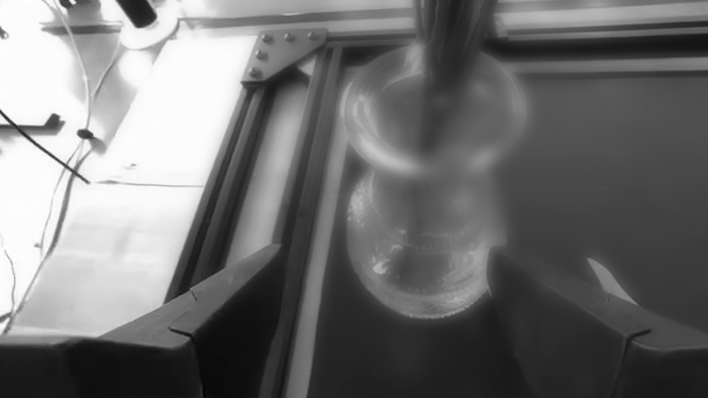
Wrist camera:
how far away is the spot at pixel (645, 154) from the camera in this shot roughly 23 cm
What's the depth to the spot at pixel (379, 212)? roughly 14 cm
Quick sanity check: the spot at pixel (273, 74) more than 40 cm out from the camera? no
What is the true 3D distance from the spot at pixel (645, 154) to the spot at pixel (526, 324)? roughly 22 cm
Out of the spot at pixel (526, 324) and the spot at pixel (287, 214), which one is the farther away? the spot at pixel (287, 214)
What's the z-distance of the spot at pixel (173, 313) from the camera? roughly 7 cm
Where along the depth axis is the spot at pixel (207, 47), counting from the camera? roughly 34 cm
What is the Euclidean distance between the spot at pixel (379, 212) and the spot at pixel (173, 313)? roughly 8 cm
